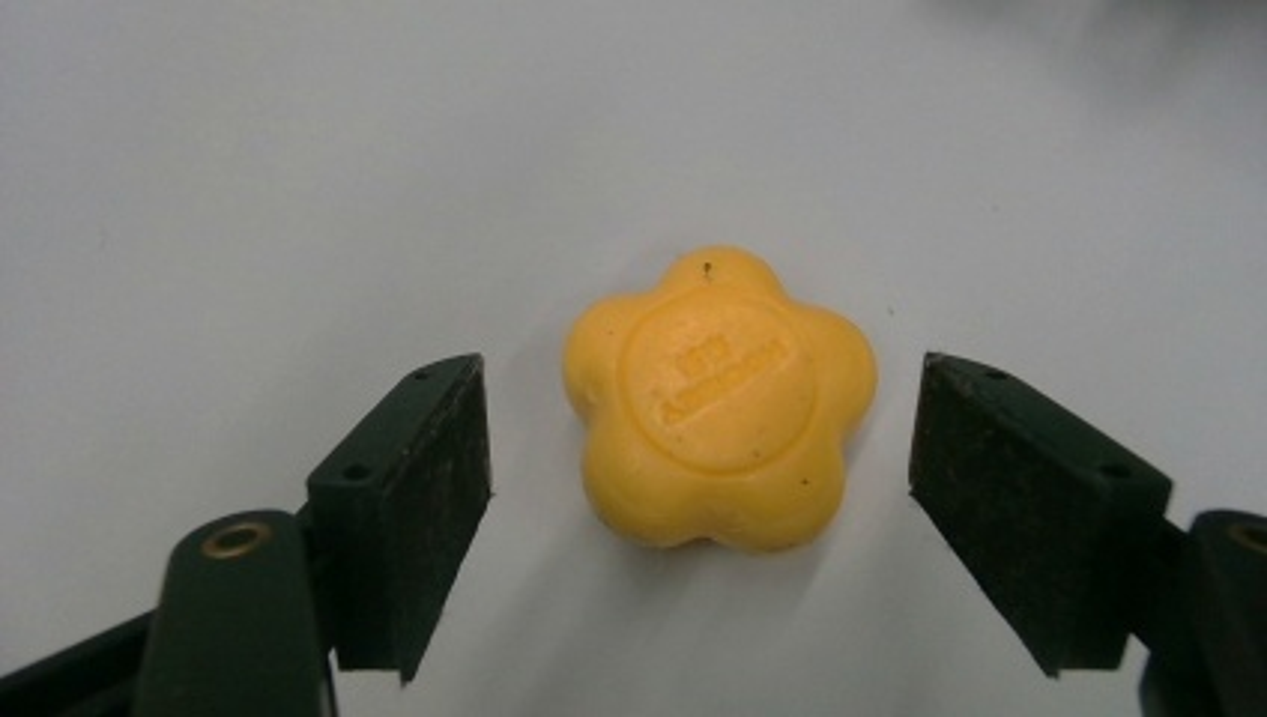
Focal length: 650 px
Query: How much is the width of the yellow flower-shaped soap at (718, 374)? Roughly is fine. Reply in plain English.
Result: Probably around 6 cm.
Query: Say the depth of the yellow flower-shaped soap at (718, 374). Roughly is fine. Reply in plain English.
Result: About 12 cm from the camera.
